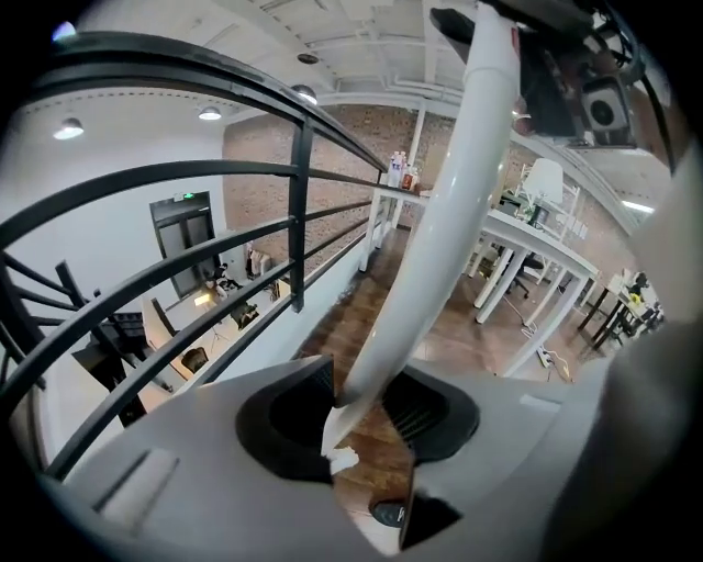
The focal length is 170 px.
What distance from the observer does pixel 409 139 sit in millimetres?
2483

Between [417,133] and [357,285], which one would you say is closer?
[357,285]

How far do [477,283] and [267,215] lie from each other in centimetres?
493.8

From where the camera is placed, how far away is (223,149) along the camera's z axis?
363.8 centimetres

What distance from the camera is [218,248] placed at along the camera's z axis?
1.064ft

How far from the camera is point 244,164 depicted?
1.001ft

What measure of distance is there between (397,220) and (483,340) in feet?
9.04

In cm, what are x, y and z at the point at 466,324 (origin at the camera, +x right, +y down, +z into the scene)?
(85.9, 35.7, 108.8)

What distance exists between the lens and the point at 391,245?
2.32 m

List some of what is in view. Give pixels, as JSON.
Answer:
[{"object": "white handle", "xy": [439, 218]}]

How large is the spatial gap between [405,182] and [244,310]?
3.85m

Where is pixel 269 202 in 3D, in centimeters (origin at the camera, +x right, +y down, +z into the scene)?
(-223.2, -202.0, 398.9)

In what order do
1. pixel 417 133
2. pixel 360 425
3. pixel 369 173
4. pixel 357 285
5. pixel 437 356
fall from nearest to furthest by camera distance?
pixel 360 425, pixel 437 356, pixel 357 285, pixel 417 133, pixel 369 173

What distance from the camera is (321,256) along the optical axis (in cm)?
414.3

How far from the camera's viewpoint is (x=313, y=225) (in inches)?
155.59

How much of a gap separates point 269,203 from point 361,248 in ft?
12.31

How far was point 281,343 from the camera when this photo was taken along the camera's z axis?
0.68m

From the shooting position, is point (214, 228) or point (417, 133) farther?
point (214, 228)
